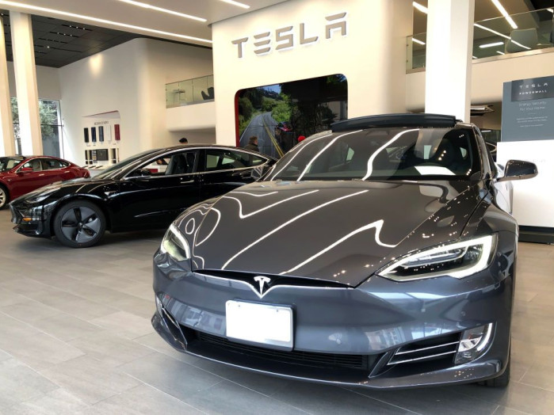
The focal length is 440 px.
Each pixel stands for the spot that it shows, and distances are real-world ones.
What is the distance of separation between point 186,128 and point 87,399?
15277mm

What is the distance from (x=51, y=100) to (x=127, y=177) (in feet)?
66.2

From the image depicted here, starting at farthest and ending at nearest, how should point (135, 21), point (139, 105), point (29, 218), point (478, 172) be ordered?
point (139, 105)
point (135, 21)
point (29, 218)
point (478, 172)

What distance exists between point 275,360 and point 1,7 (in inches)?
550

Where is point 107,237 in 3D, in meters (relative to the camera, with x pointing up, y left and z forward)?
(-0.40, 2.26, 5.88)

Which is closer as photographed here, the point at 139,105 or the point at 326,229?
the point at 326,229

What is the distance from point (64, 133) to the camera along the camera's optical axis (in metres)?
22.5

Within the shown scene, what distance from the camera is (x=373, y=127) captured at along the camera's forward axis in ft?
8.89

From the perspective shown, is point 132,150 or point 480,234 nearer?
point 480,234

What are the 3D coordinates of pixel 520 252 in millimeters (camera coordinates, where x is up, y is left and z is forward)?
(-453, -2460, 4454)

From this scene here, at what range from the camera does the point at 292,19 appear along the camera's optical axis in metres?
11.2

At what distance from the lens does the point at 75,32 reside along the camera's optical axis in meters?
16.0

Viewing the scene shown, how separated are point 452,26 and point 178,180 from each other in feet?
13.9

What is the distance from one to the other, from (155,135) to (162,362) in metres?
15.7

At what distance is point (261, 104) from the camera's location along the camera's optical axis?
12.2 m

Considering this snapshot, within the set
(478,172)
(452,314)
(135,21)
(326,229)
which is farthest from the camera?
(135,21)

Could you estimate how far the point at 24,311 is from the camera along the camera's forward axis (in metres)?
2.99

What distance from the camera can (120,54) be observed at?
59.0 feet

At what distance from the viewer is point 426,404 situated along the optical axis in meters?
1.72

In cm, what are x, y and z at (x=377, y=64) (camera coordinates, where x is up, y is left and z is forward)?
(317, -223, 977)

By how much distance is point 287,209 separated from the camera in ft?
6.23

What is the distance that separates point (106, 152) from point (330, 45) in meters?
12.8
